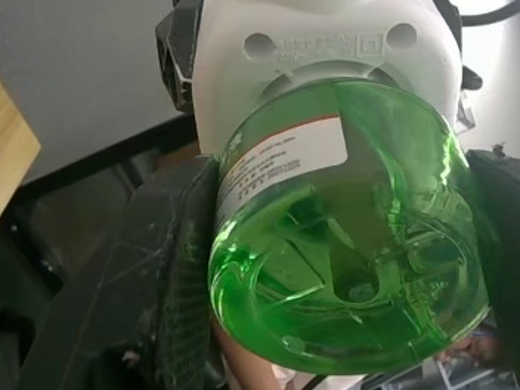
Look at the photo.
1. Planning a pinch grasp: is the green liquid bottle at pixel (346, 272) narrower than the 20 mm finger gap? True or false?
false
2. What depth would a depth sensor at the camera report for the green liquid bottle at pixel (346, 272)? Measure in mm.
85 mm
